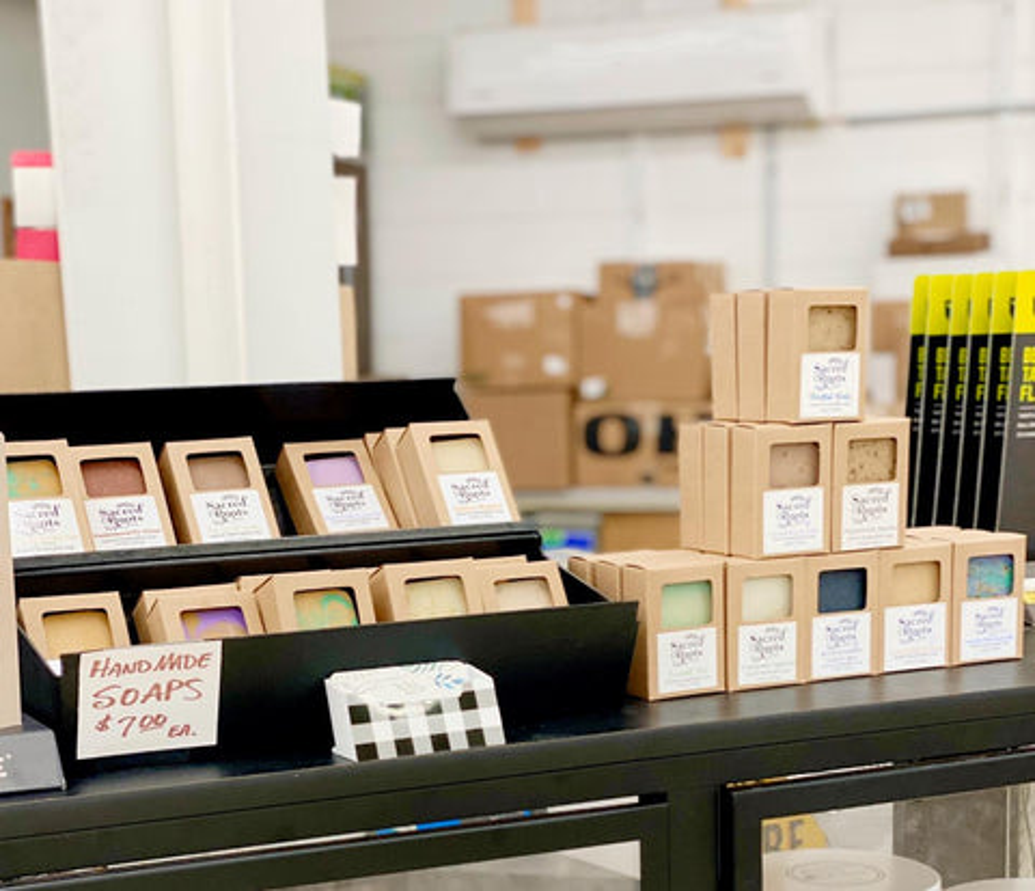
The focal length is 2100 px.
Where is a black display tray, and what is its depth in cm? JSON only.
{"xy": [302, 659], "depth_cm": 130.7}
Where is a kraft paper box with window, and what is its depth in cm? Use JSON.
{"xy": [678, 624], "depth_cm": 143.1}
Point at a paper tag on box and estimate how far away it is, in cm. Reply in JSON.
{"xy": [149, 700], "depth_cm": 127.7}
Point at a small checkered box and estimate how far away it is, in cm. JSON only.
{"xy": [412, 710], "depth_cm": 129.4}
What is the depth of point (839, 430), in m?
1.472
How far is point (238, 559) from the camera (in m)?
1.433
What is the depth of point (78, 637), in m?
1.364
